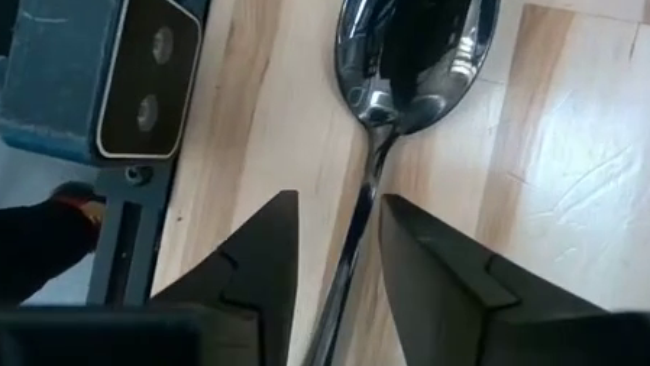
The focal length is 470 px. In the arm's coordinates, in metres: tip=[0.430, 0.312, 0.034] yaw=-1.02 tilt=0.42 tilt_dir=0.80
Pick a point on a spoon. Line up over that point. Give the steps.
Spoon: at (420, 6)
Where the gripper would land: (344, 199)
Error right in the picture ≈ 0.020 m
Error up in the picture ≈ 0.052 m
Picture right, in the arm's axes = (cos(yaw), sin(yaw)) = (cos(-1.02), sin(-1.02)) = (0.523, -0.852)
Picture up, in the arm's axes = (-sin(yaw), cos(yaw)) = (0.852, 0.523)
Move = error right × picture right + error up × picture up = 0.020 × (0.523, -0.852) + 0.052 × (0.852, 0.523) = (0.055, 0.010) m
Goal = tip + move = (0.430, 0.312) + (0.055, 0.010) = (0.485, 0.322) m
Distance to move = √(0.055² + 0.010²) = 0.056 m
Already lined up (within 0.02 m)? 0.056 ≥ 0.02, so no
